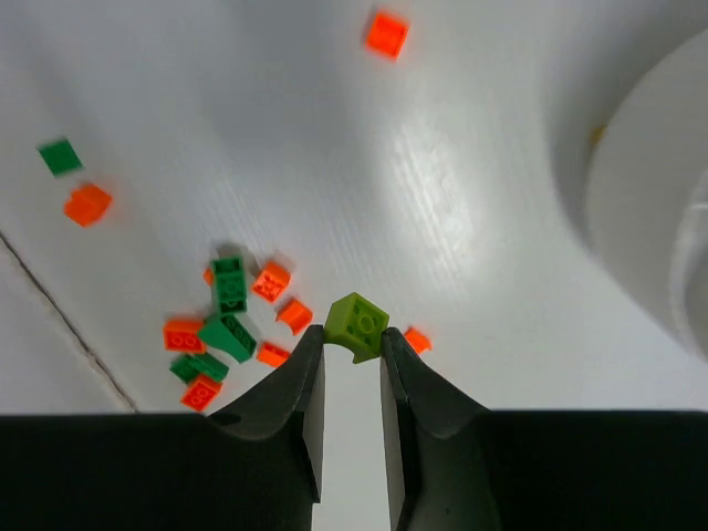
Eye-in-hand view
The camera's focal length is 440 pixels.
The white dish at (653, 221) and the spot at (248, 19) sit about nineteen centimetres from each other.
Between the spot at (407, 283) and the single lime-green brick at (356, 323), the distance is twelve centimetres.
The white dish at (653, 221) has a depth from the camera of sixteen centimetres.
